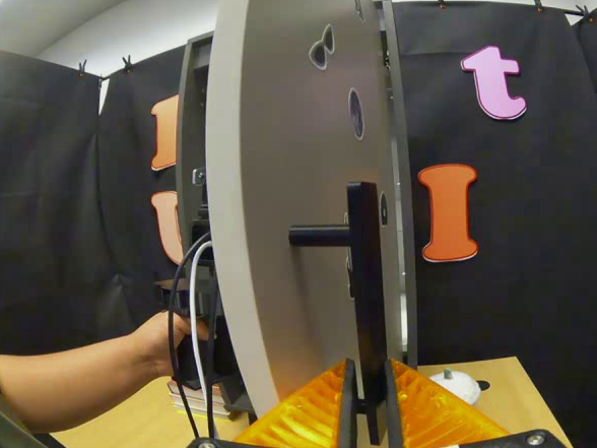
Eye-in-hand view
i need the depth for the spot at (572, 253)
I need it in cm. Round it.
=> 73 cm.
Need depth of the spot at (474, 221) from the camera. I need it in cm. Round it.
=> 83 cm.
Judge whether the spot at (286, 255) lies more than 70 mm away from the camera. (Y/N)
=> Y.
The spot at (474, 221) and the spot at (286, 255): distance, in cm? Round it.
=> 85 cm.
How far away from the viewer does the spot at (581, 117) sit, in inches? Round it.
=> 27 in.
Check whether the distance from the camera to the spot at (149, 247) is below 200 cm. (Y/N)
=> Y.
